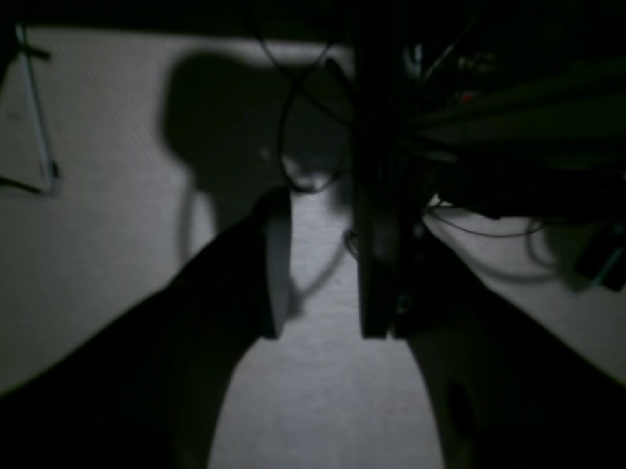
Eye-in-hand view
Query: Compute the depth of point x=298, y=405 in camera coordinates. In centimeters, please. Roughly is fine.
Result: 35 cm
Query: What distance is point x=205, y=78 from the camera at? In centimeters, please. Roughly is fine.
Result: 27 cm
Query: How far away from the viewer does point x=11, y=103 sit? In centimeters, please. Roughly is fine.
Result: 28 cm
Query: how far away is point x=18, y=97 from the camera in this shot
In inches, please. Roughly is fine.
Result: 11 in
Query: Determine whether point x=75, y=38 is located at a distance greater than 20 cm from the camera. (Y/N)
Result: Y
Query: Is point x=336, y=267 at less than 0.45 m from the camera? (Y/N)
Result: Y
